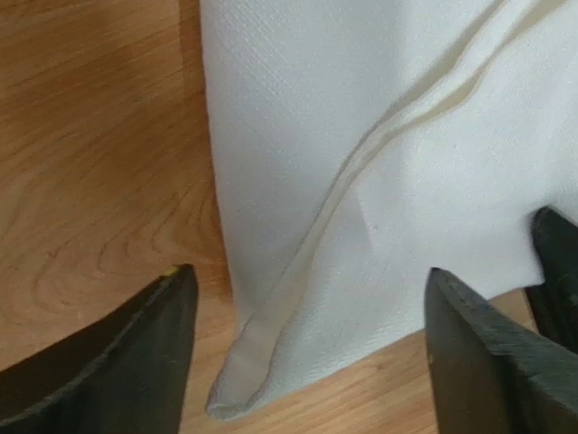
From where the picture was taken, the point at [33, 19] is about 0.121 metres away.
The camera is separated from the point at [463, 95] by 0.171 metres.
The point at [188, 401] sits 0.198 metres from the camera.
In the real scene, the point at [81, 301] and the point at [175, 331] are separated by 0.048 metres, point to point.
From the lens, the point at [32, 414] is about 0.069 metres away.
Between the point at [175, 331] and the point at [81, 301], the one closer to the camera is the point at [175, 331].
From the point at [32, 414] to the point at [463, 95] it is 0.138 metres.
